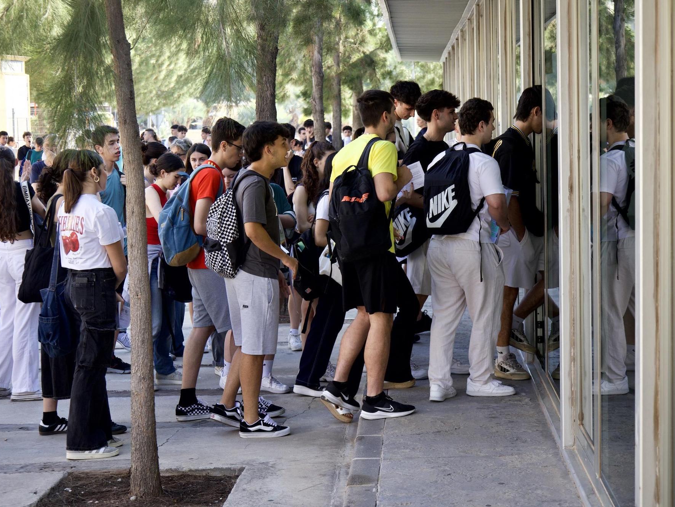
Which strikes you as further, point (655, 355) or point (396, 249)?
point (396, 249)

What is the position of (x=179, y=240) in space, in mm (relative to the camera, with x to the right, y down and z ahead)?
(-1055, -84, 5469)

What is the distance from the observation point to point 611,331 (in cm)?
319

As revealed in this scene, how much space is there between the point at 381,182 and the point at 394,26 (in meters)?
11.2

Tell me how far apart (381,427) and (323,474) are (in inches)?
20.5

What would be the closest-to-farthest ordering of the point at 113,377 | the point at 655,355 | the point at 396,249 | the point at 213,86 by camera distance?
the point at 655,355, the point at 213,86, the point at 396,249, the point at 113,377

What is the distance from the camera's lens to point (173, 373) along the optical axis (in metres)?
6.93

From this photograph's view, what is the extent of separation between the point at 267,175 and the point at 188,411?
5.85ft

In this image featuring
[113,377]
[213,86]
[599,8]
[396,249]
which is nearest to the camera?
[599,8]

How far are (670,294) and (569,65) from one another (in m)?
1.89

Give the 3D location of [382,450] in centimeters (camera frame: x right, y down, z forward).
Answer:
(24, 106, 442)

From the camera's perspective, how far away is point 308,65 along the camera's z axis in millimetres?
18235

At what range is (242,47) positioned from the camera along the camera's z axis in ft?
15.5

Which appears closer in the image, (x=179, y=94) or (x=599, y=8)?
(x=599, y=8)

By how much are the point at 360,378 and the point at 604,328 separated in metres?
2.65

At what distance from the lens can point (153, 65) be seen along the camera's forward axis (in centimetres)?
494

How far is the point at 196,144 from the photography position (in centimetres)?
733

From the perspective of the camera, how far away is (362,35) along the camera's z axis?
21.7 m

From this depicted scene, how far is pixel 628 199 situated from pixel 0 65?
303cm

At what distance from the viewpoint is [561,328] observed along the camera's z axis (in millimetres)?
3966

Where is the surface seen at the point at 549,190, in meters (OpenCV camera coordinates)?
(1.38, -0.41, 5.29)

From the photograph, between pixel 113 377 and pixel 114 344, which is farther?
pixel 113 377

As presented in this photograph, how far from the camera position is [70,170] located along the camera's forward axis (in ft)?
15.8
